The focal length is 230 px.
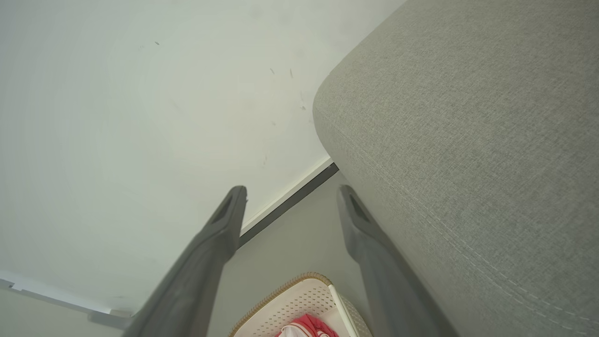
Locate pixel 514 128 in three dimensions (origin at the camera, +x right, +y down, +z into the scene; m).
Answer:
(0.159, -0.043, 0.159)

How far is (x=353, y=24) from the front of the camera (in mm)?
533

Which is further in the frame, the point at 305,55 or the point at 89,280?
the point at 89,280

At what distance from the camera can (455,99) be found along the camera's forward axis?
0.205 meters

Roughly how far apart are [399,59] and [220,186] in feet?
1.944

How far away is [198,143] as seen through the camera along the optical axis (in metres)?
0.623

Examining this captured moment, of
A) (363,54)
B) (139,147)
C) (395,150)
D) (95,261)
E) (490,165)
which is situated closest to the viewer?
(490,165)

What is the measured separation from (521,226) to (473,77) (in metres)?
0.141

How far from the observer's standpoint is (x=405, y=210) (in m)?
0.229

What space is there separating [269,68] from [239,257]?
652 mm

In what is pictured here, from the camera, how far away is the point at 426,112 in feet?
0.737

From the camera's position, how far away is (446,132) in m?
0.201

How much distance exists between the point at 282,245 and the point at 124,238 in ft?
1.755

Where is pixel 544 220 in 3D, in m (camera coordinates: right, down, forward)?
(0.151, 0.021, 0.131)

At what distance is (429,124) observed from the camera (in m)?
0.217

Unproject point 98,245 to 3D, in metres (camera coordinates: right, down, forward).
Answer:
(-0.679, 0.199, 0.741)

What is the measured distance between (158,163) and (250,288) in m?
0.475

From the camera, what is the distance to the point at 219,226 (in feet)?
0.282

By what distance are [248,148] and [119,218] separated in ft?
1.554

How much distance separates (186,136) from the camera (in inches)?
23.82

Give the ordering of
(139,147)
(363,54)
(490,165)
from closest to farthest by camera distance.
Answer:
(490,165), (363,54), (139,147)

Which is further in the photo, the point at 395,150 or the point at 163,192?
the point at 163,192

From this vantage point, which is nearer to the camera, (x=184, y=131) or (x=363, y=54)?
(x=363, y=54)
